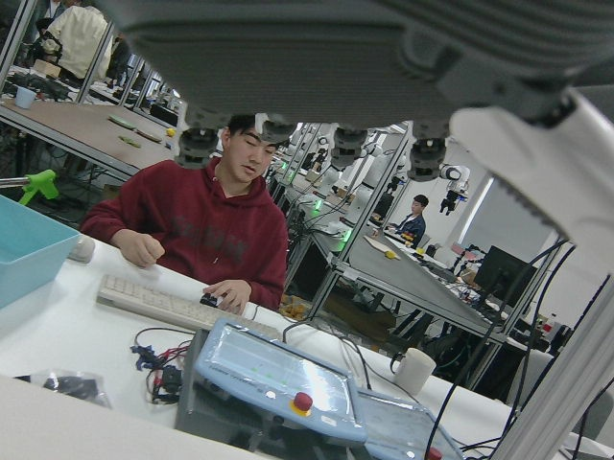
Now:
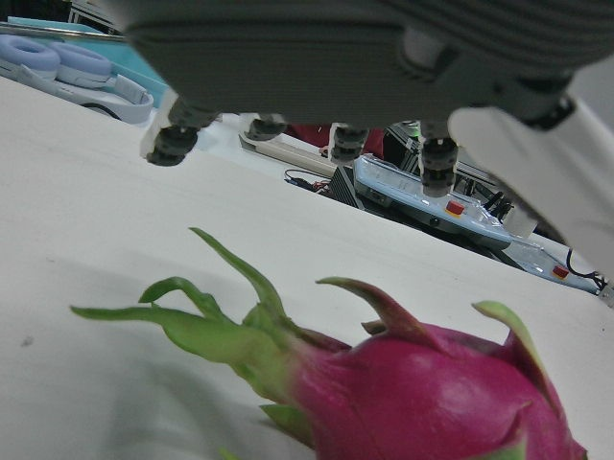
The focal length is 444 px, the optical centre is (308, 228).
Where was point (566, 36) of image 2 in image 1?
on the gripper
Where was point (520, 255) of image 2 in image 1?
[394, 432]
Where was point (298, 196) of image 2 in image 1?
[80, 424]
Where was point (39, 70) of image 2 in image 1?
out of view
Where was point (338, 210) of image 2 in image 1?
[131, 437]
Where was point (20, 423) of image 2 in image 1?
out of view
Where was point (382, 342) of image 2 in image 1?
out of view
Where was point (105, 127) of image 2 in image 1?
out of view
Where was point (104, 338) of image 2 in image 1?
out of view
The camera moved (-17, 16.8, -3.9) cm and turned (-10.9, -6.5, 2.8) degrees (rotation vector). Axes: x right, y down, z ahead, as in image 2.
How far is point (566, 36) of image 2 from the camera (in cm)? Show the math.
In image 1: it moves with the camera, so can't triangulate
Depth by eye ≈ 6.3 cm
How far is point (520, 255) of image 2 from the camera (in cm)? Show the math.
In image 1: (394, 432)
Lens distortion: small
With the camera's turn undone = (394, 432) rotated by (10.9, 6.5, -2.8) degrees = (448, 336)
Shift in y = 336 − 255 = 81 px
Pixels from centre = 336 − 228 = 108 px
Depth = (focal length × move down − pixels from centre × move ahead) / shift = (444 × 16.8 − 108 × (-3.9)) / 81 = (7459.2 − (-421.2)) / 81 = 7880.4 / 81 = 97.3 cm
